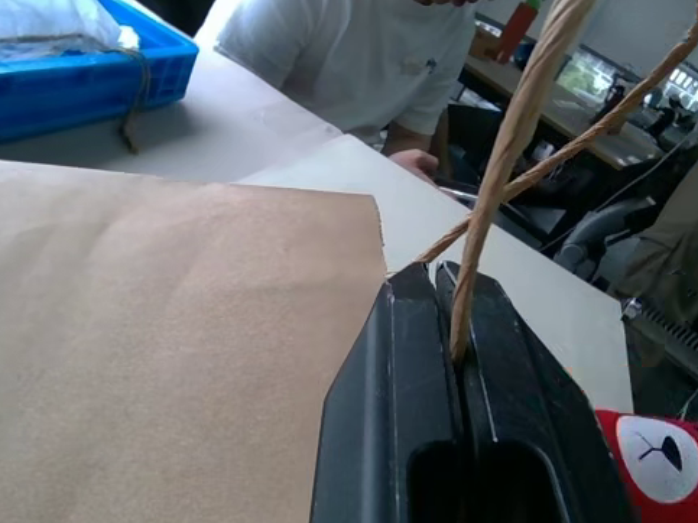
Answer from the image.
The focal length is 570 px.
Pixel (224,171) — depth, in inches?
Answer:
19in
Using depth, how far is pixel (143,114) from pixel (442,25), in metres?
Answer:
0.56m
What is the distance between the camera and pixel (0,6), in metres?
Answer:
0.36m
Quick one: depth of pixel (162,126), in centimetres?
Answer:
48cm
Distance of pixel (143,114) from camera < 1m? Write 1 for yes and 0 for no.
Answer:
1
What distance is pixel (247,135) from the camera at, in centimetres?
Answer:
55cm
